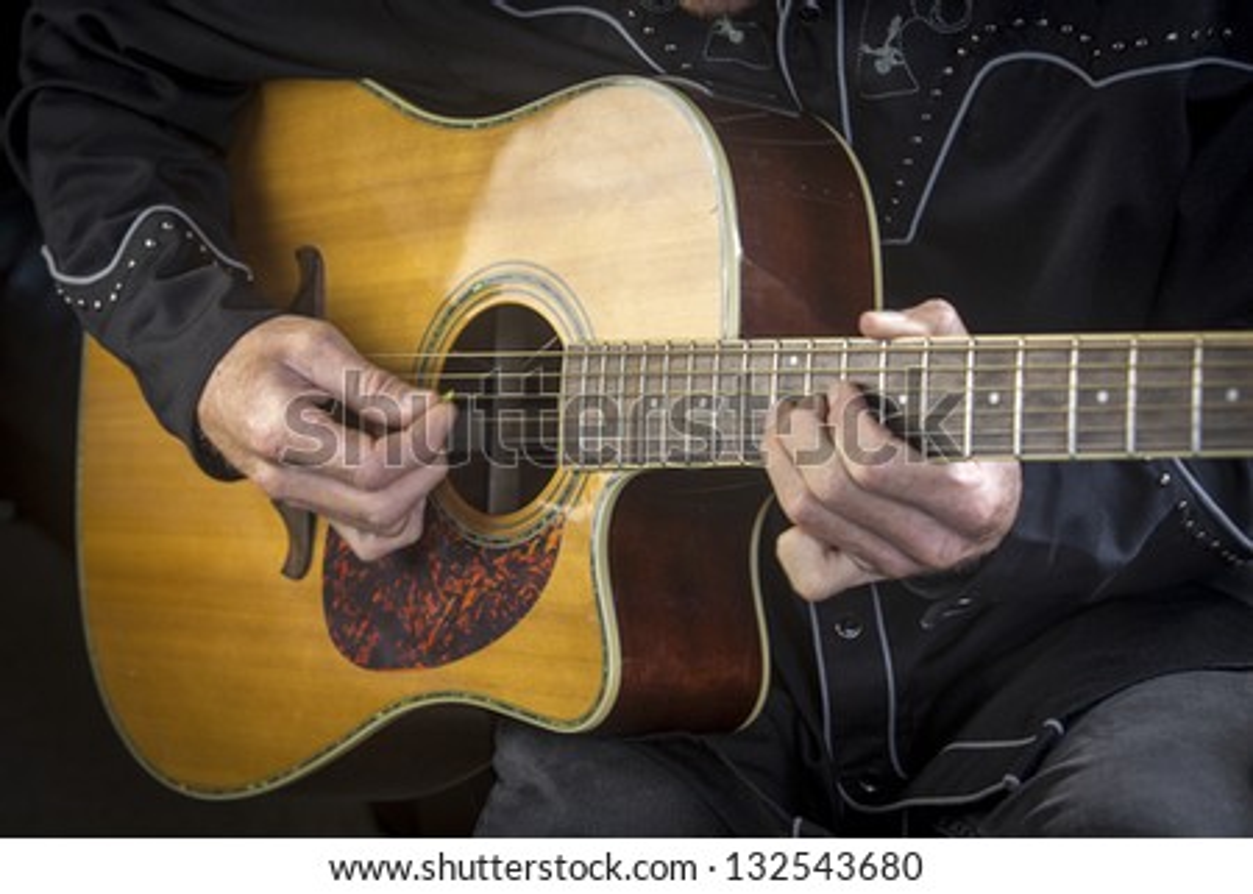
What's the depth to the guitar sound hole? -> 0.995m
If you measured the guitar sound hole with a tape, what would you get along its longest side? -> 0.102m
Tell me the width of the guitar body in the real world. -> 0.439m
